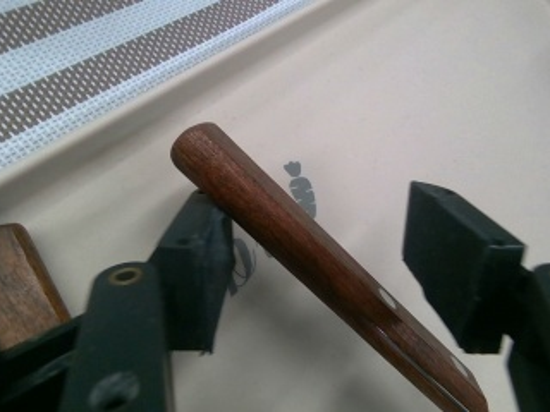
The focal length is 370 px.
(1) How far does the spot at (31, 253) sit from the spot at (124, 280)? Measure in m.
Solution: around 0.04 m
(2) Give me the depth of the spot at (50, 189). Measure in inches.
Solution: around 4 in
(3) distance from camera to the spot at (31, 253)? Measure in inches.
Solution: around 3 in
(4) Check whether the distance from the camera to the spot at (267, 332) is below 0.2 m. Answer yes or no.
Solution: yes
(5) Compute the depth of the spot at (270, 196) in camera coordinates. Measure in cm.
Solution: around 8 cm
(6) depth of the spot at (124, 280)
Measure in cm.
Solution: around 6 cm
